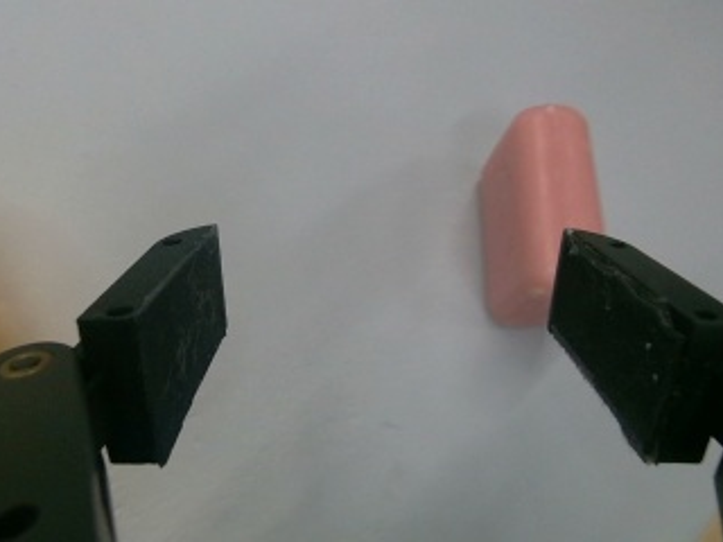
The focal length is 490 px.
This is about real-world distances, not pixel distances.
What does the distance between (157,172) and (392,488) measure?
0.170 metres

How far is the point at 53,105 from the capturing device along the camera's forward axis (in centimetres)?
23.2

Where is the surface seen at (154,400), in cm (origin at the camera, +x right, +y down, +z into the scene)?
(-3.3, 2.0, 7.7)

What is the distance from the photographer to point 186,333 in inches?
3.49

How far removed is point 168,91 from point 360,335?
15.2cm

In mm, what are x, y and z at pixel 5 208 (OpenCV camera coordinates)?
(-157, -27, 213)

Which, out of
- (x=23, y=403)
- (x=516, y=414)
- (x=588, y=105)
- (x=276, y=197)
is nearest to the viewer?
(x=23, y=403)

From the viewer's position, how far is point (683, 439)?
0.254 ft

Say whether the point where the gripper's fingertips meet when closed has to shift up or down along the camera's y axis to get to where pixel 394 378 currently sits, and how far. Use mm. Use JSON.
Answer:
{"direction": "down", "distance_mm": 48}

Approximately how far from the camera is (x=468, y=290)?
21.3 centimetres

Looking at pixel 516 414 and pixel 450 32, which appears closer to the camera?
pixel 516 414

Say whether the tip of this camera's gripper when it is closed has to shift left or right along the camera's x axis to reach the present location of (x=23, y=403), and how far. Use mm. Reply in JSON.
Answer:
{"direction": "left", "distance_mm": 47}

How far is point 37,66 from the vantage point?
0.238m

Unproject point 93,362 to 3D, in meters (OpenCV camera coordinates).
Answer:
(-0.040, 0.014, 0.073)

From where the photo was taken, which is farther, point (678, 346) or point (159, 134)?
point (159, 134)

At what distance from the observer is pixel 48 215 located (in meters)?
0.214

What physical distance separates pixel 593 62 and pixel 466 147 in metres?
0.090

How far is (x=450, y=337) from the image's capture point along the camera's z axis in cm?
20.6

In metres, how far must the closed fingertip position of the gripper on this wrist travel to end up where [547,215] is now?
0.088

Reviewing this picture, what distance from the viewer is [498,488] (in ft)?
0.614

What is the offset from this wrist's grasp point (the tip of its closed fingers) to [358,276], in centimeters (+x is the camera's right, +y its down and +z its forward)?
(-0.5, 0.7, 10.5)

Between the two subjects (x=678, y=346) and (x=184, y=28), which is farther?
(x=184, y=28)

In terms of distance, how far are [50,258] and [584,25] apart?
29.0cm

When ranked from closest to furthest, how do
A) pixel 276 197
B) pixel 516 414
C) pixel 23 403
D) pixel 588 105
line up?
1. pixel 23 403
2. pixel 516 414
3. pixel 276 197
4. pixel 588 105

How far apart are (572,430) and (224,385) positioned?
0.140 metres

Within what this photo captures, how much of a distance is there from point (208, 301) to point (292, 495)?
0.374 ft

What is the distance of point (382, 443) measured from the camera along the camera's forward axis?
19.0 cm
